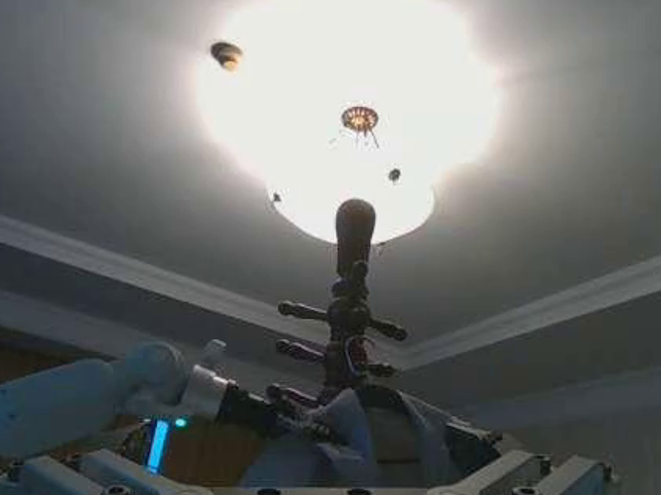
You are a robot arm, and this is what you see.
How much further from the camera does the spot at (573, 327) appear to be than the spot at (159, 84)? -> Seen from the camera, the spot at (573, 327) lies further off than the spot at (159, 84) by about 3.8 ft.
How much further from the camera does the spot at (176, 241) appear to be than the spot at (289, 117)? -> Seen from the camera, the spot at (176, 241) lies further off than the spot at (289, 117) by about 3.4 ft.
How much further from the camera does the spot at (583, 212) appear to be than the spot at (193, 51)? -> Seen from the camera, the spot at (583, 212) lies further off than the spot at (193, 51) by about 2.0 ft.
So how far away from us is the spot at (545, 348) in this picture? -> The distance from the camera to the spot at (545, 348) is 12.6 ft.
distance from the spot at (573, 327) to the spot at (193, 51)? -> The spot at (573, 327) and the spot at (193, 51) sit about 8.3 ft from each other.
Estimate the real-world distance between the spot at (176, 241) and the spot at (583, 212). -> The spot at (176, 241) and the spot at (583, 212) sit about 6.8 ft from each other.
